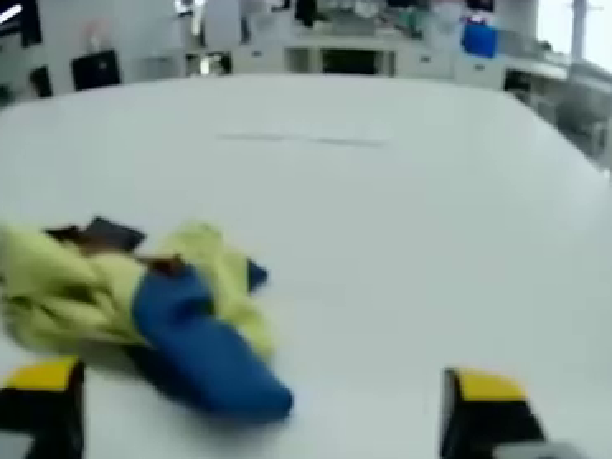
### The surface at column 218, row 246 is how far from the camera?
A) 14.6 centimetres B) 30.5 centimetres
B)

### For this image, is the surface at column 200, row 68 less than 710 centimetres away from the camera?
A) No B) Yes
B)

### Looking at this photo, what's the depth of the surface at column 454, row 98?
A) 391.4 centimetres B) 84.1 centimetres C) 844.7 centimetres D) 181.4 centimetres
B)

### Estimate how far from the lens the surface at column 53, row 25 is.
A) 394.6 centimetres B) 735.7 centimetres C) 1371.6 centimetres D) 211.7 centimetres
D)

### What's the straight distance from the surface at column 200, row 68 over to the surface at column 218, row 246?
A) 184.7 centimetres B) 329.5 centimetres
B)

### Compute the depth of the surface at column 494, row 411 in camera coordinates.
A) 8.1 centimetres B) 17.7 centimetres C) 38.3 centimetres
A)

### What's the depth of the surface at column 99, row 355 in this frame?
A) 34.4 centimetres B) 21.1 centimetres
B)

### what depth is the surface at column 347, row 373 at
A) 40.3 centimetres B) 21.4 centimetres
B)

